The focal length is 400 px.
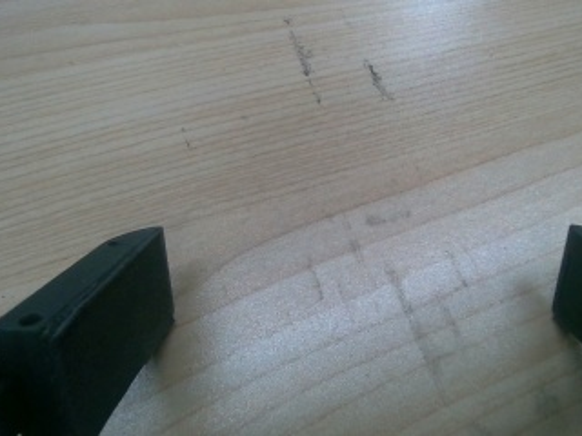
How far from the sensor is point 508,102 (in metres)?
0.12

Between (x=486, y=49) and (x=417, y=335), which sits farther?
(x=486, y=49)

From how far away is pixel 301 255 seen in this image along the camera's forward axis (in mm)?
104

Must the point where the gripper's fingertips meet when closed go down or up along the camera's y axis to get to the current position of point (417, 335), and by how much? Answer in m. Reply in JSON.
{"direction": "down", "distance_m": 0.021}

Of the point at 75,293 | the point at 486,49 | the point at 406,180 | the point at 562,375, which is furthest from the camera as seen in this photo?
the point at 486,49

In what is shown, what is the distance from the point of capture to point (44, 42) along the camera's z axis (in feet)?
0.48

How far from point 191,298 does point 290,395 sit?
0.03 metres

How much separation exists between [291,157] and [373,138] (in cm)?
2.5

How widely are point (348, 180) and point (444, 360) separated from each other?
0.175ft

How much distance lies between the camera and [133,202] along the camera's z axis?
11.5cm

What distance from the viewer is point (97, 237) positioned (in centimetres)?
11.1

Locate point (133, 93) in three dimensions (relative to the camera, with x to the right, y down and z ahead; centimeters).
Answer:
(-5.1, -4.1, 13.3)

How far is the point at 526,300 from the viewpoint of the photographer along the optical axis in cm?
9.4

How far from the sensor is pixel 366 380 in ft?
0.29

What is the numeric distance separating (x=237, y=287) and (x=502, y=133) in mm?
91

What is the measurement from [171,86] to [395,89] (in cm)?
7.4

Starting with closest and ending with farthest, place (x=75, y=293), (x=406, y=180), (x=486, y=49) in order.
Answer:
1. (x=75, y=293)
2. (x=406, y=180)
3. (x=486, y=49)

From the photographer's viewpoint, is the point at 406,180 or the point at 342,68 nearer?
the point at 406,180

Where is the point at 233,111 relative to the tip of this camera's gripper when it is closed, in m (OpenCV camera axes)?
(-0.036, -0.041, 0.014)

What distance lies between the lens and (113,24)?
149 mm

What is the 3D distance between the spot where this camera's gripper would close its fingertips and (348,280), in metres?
0.02

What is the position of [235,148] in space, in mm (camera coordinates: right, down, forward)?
(-16, -21, 121)

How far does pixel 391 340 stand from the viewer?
3.64 inches

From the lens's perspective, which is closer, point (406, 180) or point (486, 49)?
point (406, 180)

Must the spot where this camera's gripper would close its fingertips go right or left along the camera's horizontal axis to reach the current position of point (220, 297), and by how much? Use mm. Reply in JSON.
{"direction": "left", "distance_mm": 36}

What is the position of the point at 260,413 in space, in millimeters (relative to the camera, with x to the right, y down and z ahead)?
(-7, 43, 88)
